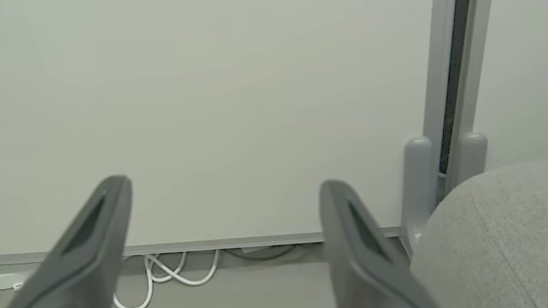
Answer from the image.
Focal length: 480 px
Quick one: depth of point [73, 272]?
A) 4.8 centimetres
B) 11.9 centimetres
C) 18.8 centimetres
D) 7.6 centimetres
D
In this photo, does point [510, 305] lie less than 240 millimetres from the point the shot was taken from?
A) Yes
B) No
B
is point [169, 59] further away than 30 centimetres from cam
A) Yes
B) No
A
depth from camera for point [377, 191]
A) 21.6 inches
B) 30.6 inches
B
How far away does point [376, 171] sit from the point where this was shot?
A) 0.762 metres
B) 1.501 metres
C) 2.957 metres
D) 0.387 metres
A
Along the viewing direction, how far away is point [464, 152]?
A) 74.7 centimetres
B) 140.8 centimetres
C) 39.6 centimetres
A
